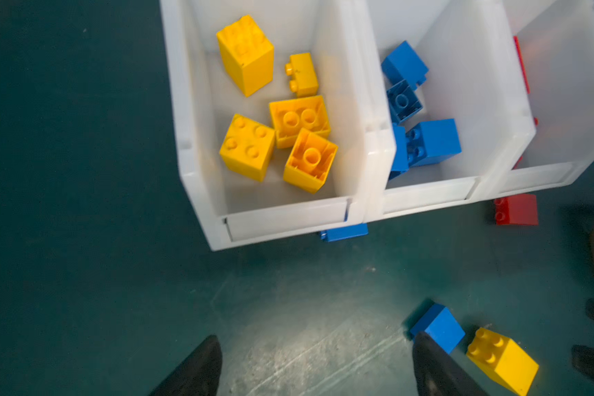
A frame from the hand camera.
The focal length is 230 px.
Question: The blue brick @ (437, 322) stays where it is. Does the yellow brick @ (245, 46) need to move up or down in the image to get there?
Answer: down

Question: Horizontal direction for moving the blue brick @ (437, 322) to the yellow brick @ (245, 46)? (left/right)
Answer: left

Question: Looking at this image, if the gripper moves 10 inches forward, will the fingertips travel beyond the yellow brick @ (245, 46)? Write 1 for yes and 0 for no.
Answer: 1

